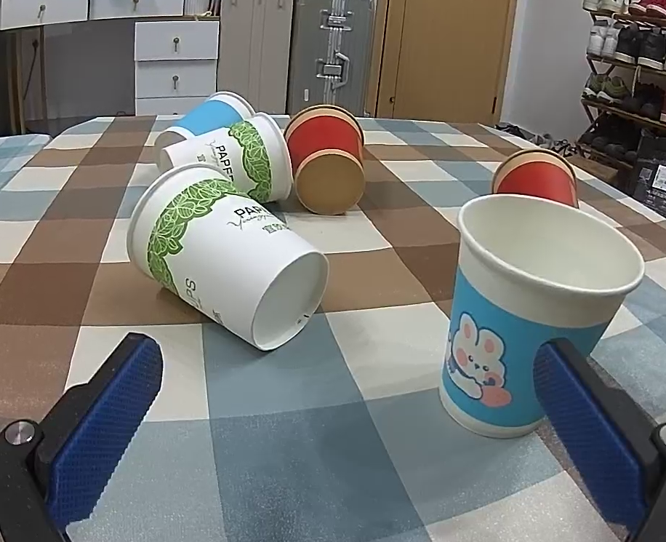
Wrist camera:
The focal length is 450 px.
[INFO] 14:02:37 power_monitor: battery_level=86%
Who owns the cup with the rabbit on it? I can't tell from the photo.
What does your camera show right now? It shows paper cups in several designs on a checked tablecloth, with my two gripper fingers at the lower edges and furniture in the background.
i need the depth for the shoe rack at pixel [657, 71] 1.603 m.
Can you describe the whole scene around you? Several paper cups are on a table with a checked cloth in blue, brown and white; most lie on their sides, and one with a cartoon rabbit stands upright near my gripper. Behind the table there are white drawers, a grey metal case and a wooden door. Shelves of shoes stand on the right.
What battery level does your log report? 86%
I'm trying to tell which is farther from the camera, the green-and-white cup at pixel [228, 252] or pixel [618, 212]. Pixel [618, 212].
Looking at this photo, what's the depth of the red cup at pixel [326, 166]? 0.357 m.
